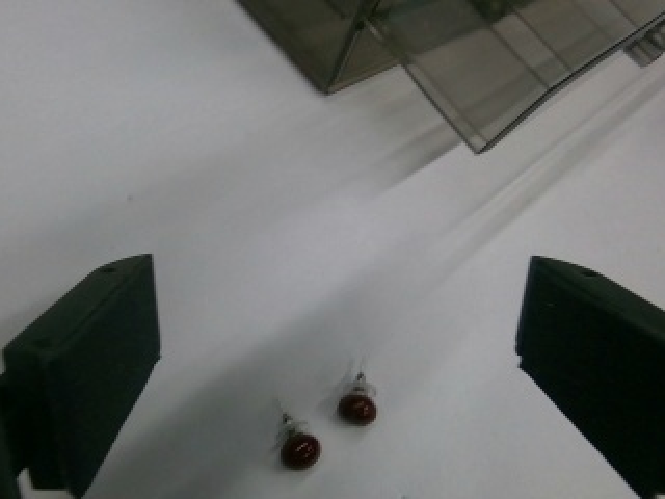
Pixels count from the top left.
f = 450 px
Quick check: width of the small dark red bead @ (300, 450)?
1.1 cm
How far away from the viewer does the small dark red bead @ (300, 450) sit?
13.0 cm
